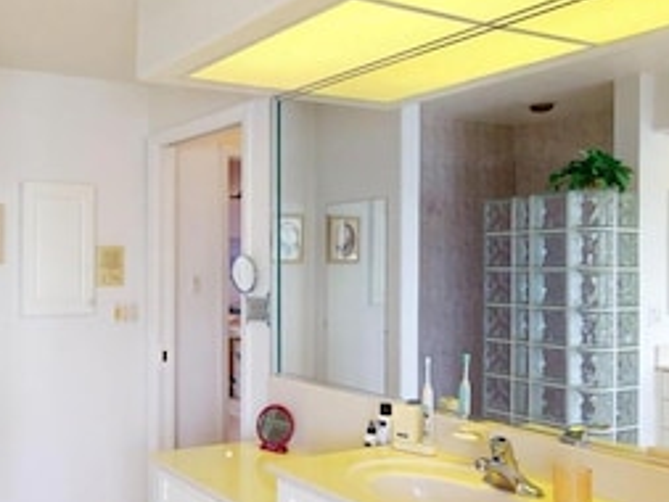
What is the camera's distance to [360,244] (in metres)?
2.68

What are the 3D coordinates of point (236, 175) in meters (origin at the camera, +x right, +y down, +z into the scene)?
(-0.71, -0.52, 5.20)

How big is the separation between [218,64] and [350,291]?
0.92m

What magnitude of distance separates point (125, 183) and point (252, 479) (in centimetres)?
200

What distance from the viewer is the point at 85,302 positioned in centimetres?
370

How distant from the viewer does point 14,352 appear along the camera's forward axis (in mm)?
3474

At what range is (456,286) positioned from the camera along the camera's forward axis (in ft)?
7.68

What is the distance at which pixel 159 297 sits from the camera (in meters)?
3.90

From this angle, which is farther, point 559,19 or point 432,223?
point 432,223

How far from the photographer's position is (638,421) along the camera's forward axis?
6.27 feet

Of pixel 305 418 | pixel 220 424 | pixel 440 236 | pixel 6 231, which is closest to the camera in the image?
pixel 440 236

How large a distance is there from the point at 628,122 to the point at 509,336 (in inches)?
25.2

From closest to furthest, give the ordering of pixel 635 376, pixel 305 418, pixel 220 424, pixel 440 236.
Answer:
pixel 635 376, pixel 440 236, pixel 305 418, pixel 220 424

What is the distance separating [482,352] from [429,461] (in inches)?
13.6

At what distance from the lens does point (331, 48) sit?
227 centimetres

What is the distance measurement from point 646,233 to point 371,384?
1.03m

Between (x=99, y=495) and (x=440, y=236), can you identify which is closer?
(x=440, y=236)

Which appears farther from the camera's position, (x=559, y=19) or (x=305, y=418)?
(x=305, y=418)

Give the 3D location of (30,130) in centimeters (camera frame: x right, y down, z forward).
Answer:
(-152, -60, 353)

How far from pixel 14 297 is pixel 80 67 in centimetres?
118

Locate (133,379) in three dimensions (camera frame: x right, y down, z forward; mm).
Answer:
(-1093, 692, 3885)

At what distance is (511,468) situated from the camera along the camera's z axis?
1.99 metres

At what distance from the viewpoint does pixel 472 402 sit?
2.29 metres
